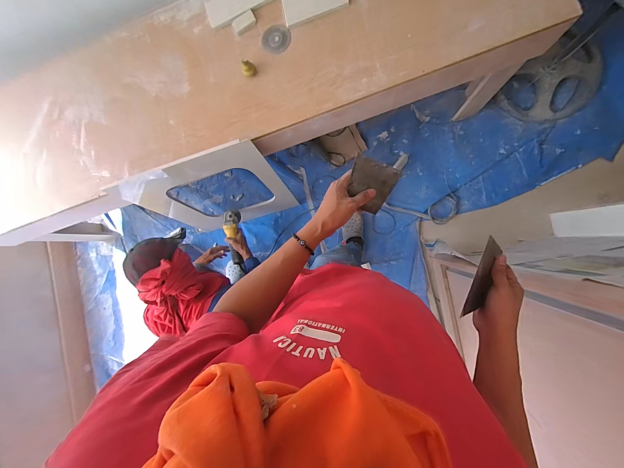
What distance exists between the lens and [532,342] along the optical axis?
58.7cm

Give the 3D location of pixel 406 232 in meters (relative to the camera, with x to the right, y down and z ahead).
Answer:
(0.511, -0.007, 1.423)

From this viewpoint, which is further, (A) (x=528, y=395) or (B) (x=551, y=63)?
(B) (x=551, y=63)

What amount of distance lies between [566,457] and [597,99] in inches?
61.31

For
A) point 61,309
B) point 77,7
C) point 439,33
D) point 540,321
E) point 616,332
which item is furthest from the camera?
point 61,309

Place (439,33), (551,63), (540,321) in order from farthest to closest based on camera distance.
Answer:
(551,63) → (439,33) → (540,321)

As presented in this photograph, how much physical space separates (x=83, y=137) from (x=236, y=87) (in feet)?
2.057

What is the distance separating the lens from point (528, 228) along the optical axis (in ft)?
4.680

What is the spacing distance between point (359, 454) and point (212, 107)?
1081mm

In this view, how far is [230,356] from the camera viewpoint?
0.813 ft

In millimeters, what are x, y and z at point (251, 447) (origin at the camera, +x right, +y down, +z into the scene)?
(-25, 88, 108)

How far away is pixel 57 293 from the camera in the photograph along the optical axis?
1520 mm

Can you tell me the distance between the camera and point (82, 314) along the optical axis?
5.587 feet

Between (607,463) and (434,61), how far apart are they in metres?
1.018

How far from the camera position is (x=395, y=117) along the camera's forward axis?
140.4 centimetres

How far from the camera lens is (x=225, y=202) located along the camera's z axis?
1.600 m

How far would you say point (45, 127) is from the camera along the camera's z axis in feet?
3.445

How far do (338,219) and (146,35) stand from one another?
1.125m

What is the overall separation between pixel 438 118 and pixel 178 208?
61.46 inches

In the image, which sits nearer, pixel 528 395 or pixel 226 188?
pixel 528 395

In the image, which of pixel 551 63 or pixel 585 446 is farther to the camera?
pixel 551 63

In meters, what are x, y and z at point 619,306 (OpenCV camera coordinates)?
(0.468, 0.110, 0.403)

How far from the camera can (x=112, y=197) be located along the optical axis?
1.077 meters
